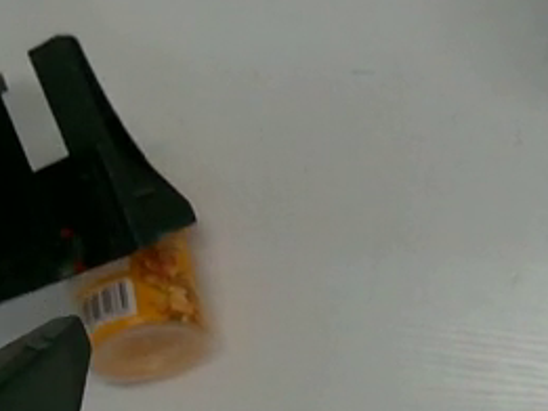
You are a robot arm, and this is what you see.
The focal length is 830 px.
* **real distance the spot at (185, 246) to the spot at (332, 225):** 0.08m
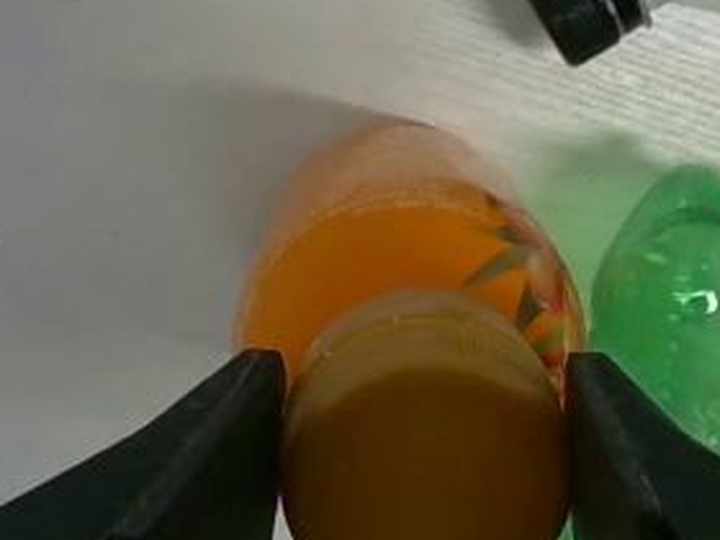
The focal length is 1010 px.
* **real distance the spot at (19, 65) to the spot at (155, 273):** 0.05m
